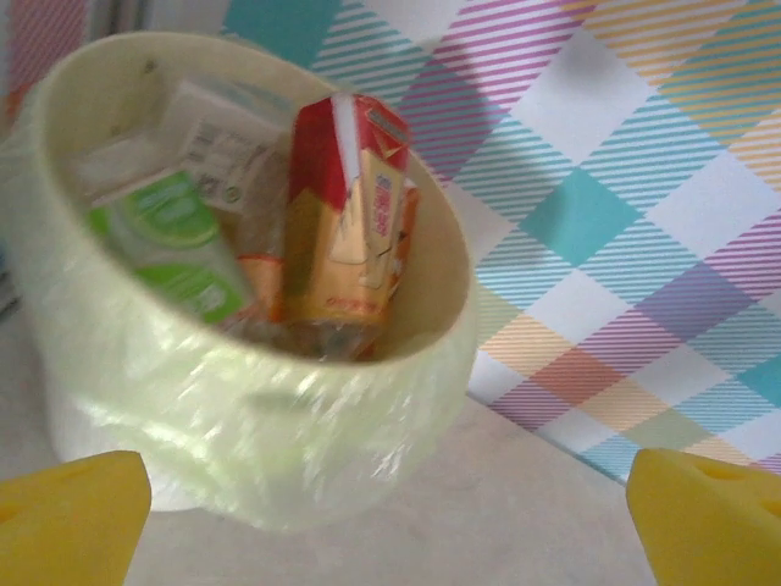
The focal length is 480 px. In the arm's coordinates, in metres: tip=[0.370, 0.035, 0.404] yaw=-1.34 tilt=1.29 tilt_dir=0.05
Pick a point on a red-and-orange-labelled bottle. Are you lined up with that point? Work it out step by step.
Red-and-orange-labelled bottle: at (348, 232)
Going straight down, the gripper lands: below the picture
Gap right in the picture ≈ 0.023 m
Gap up in the picture ≈ 0.172 m
Picture right, in the arm's axes = (cos(yaw), sin(yaw)) = (cos(-1.34), sin(-1.34)) = (0.229, -0.973)
Picture up, in the arm's axes = (-sin(yaw), cos(yaw)) = (0.973, 0.229)
Move = gap right × picture right + gap up × picture up = 0.023 × (0.229, -0.973) + 0.172 × (0.973, 0.229) = (0.173, 0.017) m
Target = tip + move = (0.370, 0.035) + (0.173, 0.017) = (0.543, 0.052) m
Distance to move = √(0.173² + 0.017²) = 0.174 m
Lined up (within 0.02 m)? 0.174 ≥ 0.02, so no
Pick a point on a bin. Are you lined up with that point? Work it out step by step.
Bin: at (244, 440)
Going straight down, the gripper lands: below the picture
Gap right in the picture ≈ 0.008 m
Gap up in the picture ≈ 0.074 m
Picture right, in the arm's axes = (cos(yaw), sin(yaw)) = (cos(-1.34), sin(-1.34)) = (0.229, -0.973)
Picture up, in the arm's axes = (-sin(yaw), cos(yaw)) = (0.973, 0.229)
Move = gap right × picture right + gap up × picture up = 0.008 × (0.229, -0.973) + 0.074 × (0.973, 0.229) = (0.074, 0.009) m
Target = tip + move = (0.370, 0.035) + (0.074, 0.009) = (0.444, 0.044) m
Distance to move = √(0.074² + 0.009²) = 0.075 m
Lined up (within 0.02 m)? 0.075 ≥ 0.02, so no
